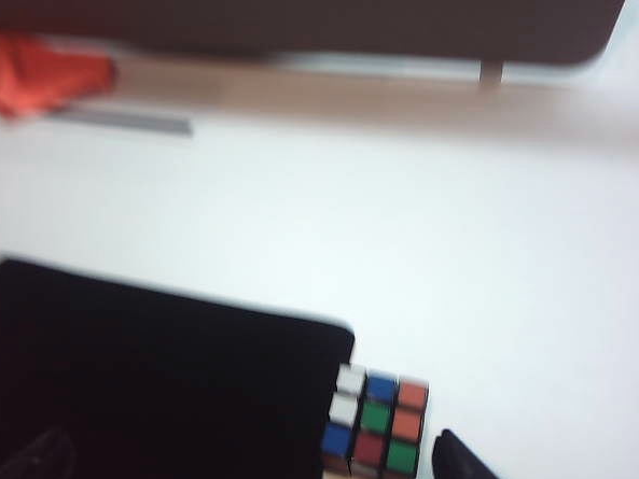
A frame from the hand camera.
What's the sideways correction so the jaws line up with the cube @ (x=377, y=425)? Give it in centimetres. 5.2cm to the right.
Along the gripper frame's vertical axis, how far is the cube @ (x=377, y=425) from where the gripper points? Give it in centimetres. 15.4cm down.
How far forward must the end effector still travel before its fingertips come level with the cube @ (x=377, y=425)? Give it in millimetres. 133mm.
